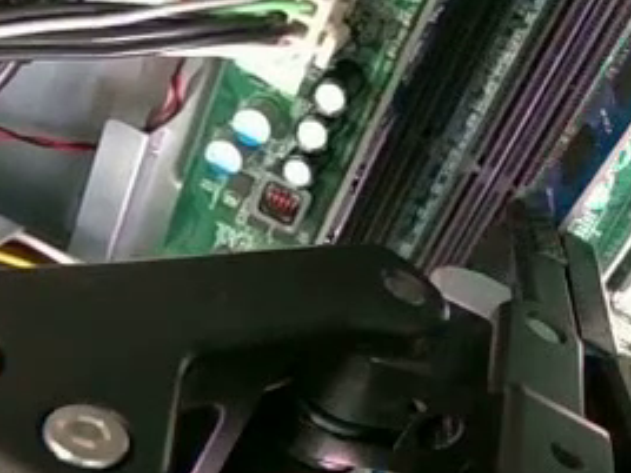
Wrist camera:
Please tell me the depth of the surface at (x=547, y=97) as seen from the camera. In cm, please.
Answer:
18.2
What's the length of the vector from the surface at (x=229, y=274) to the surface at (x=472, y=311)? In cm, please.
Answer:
4.0
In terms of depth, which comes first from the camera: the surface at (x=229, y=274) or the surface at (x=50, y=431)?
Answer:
surface at (x=50, y=431)
